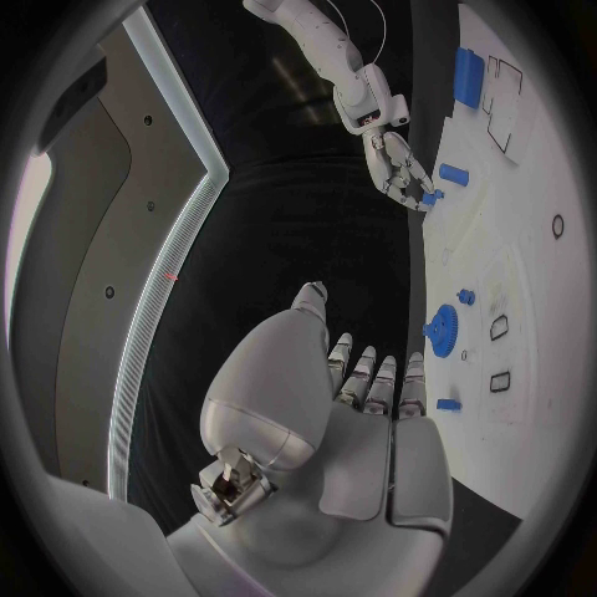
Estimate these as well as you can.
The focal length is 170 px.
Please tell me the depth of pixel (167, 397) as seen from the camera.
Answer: About 83.9 cm.
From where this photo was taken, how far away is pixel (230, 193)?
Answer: About 140.5 cm.
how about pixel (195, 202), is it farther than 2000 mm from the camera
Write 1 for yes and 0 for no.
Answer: 0
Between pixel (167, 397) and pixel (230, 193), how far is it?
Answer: About 143.9 cm.
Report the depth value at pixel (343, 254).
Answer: About 78.6 cm.
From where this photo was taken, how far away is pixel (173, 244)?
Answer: About 120.7 cm.
